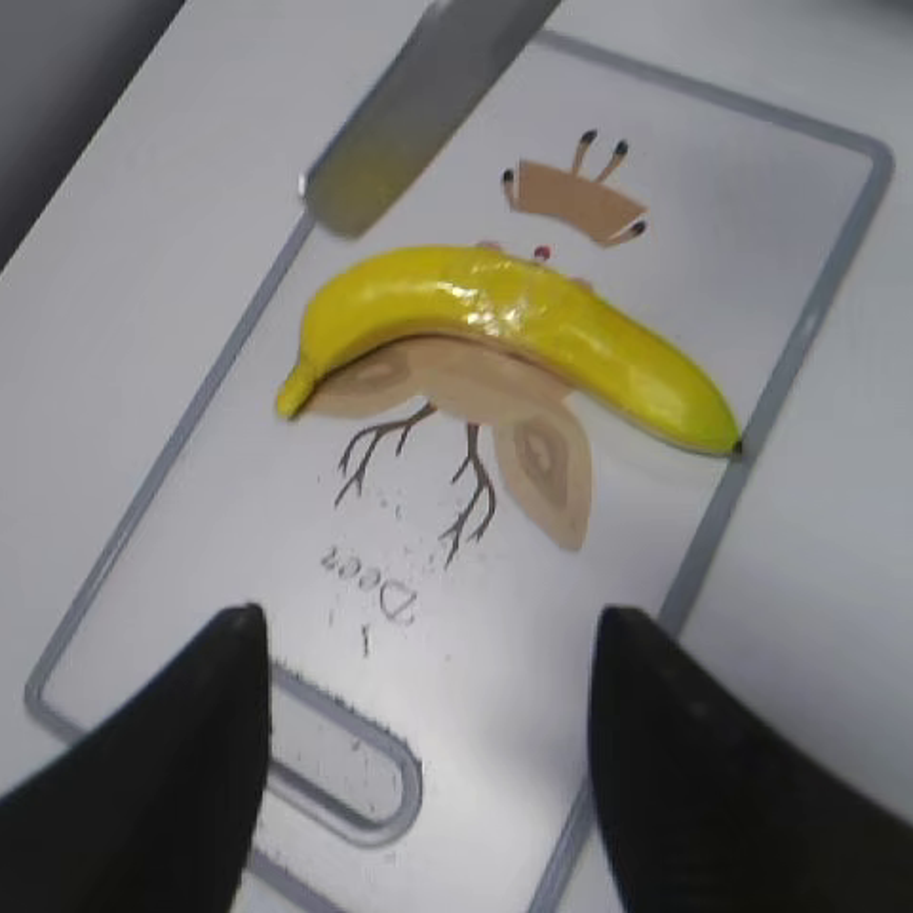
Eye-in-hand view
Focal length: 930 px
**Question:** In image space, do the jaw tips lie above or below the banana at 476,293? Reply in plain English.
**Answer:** The jaw tips appear below the banana at 476,293 in the photo.

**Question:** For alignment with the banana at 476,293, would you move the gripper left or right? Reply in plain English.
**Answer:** With respect to the fingers, the banana at 476,293 is located on the right.

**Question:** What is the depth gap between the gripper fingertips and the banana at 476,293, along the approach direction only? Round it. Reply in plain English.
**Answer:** Moving straight along its axis, the tool tip reaches the level of the banana at 476,293 after 10 in.

